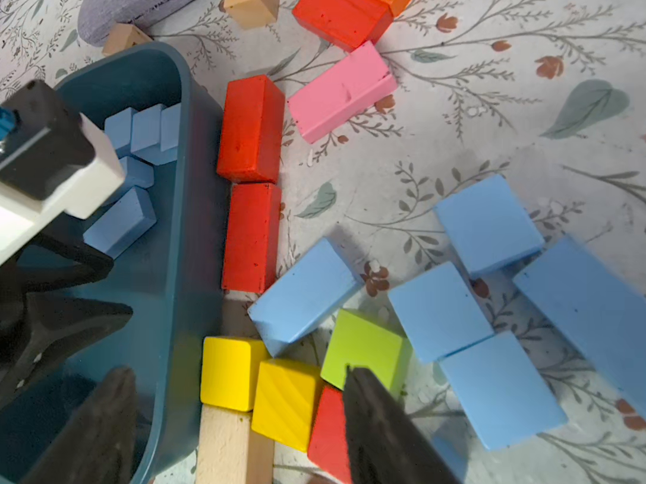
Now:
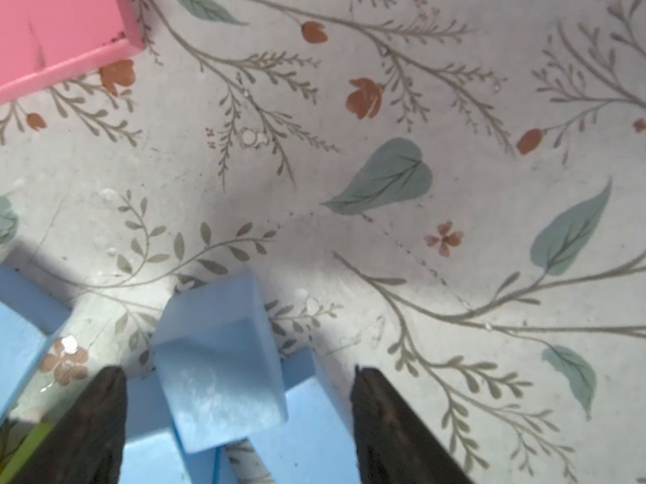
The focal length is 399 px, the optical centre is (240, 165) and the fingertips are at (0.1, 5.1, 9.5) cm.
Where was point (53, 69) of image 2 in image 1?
[357, 99]
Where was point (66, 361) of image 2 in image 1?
[373, 278]
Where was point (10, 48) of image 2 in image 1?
[334, 97]
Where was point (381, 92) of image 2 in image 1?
[561, 60]
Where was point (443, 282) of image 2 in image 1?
out of view
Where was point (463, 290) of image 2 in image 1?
out of view
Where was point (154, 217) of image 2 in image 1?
[419, 172]
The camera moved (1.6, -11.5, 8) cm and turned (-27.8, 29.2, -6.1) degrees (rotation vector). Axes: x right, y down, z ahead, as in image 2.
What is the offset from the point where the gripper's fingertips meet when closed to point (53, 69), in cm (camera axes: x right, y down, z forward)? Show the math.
In image 1: (357, 99)
Lens distortion: small
With the camera's turn undone = (357, 99) rotated by (27.8, -29.2, 6.1) degrees = (168, -132)
Parallax in y = -132 - 69 = -201 px
Pixels from centre = -132 - 165 = -297 px
Depth = (focal length * move down - pixels from centre * move ahead) / parallax = (399 * (-11.5) - (-297) * 8) / (-201) = (-4588.5 - (-2376)) / (-201) = -2212.5 / (-201) = 11.0 cm
Right of the camera ~ -5.2 cm
Down from the camera ~ -2.5 cm
Offset = (right, down, depth) - fingertips = (-5.2, -2.5, 11.0) - (0.1, 5.1, 9.5) = (-5.3, -7.6, 1.5) cm
If I closed now, would that point be between the fingertips? no
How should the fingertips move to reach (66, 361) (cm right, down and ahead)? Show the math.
In image 1: (373, 278)
Lens distortion: small
With the camera's turn undone = (373, 278) rotated by (27.8, -29.2, 6.1) degrees = (158, 78)
Parallax in y = 78 - 361 = -283 px
Pixels from centre = 78 - 165 = -87 px
Depth = (focal length * move down - pixels from centre * move ahead) / parallax = (399 * (-11.5) - (-87) * 8) / (-283) = (-4588.5 - (-696)) / (-283) = -3892.5 / (-283) = 13.8 cm
Right of the camera ~ -6.0 cm
Down from the camera ~ 6.3 cm
Offset = (right, down, depth) - fingertips = (-6.0, 6.3, 13.8) - (0.1, 5.1, 9.5) = (-6.1, 1.2, 4.3) cm
If I closed now, would that point be between the fingertips? no
